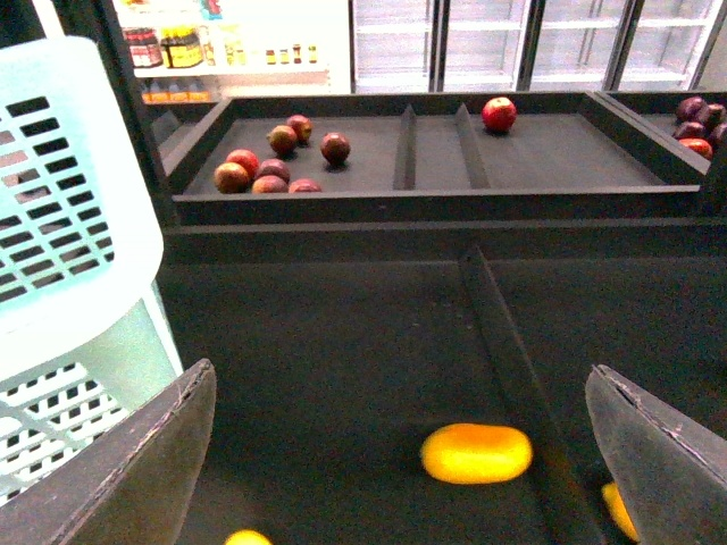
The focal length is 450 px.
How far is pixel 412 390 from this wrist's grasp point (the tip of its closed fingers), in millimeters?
534

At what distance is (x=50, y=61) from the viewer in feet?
0.982

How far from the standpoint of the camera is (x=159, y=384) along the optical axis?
244 mm

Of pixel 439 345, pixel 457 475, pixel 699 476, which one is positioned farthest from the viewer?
pixel 439 345

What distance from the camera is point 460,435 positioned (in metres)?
0.490

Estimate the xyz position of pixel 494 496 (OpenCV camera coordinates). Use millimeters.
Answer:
(141, 236, 485)

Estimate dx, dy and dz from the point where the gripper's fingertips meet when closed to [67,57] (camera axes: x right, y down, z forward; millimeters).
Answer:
(-205, -169, 197)

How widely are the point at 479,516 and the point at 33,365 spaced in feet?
1.489

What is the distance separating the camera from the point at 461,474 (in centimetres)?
46.9

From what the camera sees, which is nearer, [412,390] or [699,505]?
[699,505]

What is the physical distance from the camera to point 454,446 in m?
0.480

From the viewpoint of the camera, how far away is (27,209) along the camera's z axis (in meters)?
0.342

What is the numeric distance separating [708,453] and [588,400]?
1.17 inches

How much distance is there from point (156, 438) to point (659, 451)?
0.087 meters

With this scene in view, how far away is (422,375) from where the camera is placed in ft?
2.086

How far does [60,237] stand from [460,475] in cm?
44.5

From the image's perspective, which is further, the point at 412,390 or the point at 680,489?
the point at 412,390

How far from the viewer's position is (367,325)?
0.719 m

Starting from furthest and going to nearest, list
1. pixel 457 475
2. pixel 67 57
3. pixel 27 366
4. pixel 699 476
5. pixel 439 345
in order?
1. pixel 439 345
2. pixel 457 475
3. pixel 67 57
4. pixel 27 366
5. pixel 699 476

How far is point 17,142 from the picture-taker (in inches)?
12.29

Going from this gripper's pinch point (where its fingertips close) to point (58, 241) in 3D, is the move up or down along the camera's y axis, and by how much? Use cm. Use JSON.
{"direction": "up", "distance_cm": 5.4}

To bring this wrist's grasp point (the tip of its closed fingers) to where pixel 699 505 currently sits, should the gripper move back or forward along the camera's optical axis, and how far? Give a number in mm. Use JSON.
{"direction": "back", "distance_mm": 29}

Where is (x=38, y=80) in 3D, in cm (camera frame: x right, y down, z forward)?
(-22.1, -13.4, 30.4)

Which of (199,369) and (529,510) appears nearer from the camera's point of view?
(199,369)

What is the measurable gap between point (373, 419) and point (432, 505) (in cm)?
13.1

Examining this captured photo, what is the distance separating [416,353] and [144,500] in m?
0.613

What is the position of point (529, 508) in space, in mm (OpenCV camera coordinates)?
(175, 243, 473)
